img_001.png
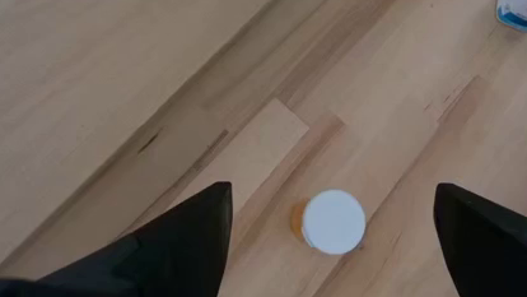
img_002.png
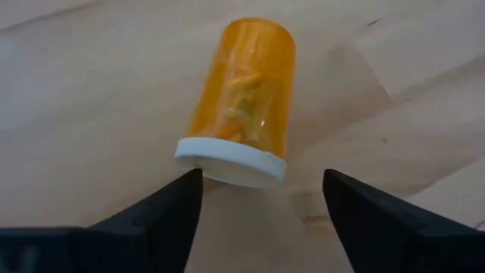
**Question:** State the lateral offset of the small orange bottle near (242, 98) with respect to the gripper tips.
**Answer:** left by 1.1 cm

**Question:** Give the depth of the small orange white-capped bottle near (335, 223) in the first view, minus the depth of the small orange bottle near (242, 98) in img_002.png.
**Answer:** 19.7 cm

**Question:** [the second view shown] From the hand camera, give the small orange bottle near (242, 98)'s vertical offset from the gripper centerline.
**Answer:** up by 3.8 cm

